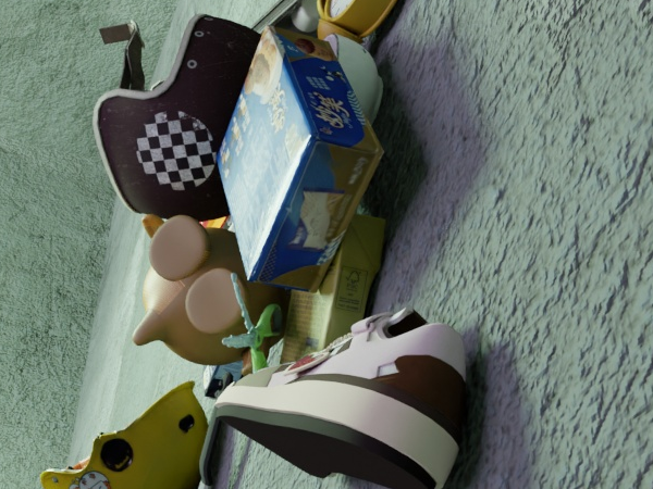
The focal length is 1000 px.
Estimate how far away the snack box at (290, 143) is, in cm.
90.6
